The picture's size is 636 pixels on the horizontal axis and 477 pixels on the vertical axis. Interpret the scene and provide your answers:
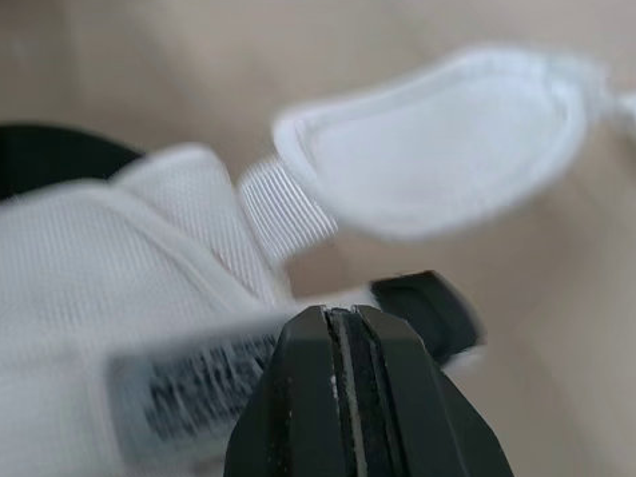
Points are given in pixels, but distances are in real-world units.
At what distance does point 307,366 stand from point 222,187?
0.06m

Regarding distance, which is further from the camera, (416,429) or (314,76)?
(314,76)

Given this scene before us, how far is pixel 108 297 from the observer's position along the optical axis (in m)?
0.10

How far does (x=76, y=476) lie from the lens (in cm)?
8.0

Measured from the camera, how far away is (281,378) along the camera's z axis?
6.8 cm

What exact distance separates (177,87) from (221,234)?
97mm

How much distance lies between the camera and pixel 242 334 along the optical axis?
3.62 inches

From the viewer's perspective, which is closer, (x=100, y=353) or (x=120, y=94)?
(x=100, y=353)

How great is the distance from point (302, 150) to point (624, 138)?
116mm

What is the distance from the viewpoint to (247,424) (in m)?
0.06

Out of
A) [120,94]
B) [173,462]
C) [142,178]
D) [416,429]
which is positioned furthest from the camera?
[120,94]

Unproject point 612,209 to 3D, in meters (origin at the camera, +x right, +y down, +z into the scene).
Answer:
(0.093, -0.009, 0.169)

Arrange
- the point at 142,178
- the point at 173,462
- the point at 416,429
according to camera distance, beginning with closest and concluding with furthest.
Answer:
the point at 416,429, the point at 173,462, the point at 142,178

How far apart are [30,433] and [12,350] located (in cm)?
1.6

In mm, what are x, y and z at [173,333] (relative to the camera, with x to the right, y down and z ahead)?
(-26, 17, 92)

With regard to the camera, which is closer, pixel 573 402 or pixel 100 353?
pixel 100 353

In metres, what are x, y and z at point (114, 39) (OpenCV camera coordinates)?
(-0.078, -0.076, 0.200)

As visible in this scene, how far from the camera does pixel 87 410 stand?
3.25 inches

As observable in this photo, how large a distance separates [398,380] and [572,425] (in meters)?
0.10

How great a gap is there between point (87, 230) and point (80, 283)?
13mm

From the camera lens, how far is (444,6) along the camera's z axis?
21.2 cm

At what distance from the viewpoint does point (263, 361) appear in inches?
3.39

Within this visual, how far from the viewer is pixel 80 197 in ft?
0.37
